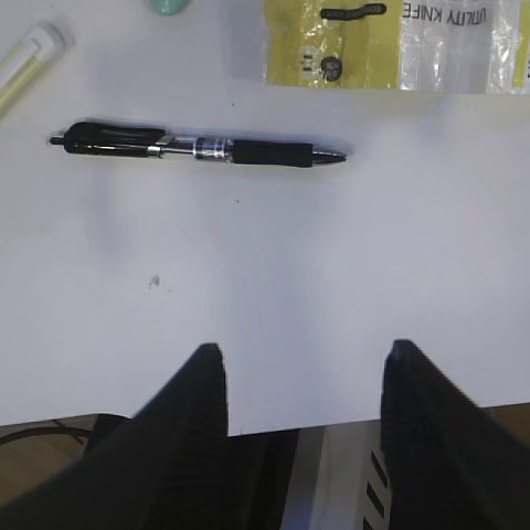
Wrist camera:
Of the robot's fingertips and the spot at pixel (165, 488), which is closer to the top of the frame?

The robot's fingertips.

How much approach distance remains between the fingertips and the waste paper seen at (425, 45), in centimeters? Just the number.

14.7

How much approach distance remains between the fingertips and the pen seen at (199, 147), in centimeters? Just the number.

15.7

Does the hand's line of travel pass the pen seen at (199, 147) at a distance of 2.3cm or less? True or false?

False.

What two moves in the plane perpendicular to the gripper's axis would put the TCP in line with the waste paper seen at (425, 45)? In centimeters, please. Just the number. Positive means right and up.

(+5.7, +5.4)

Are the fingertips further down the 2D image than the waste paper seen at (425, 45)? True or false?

True.

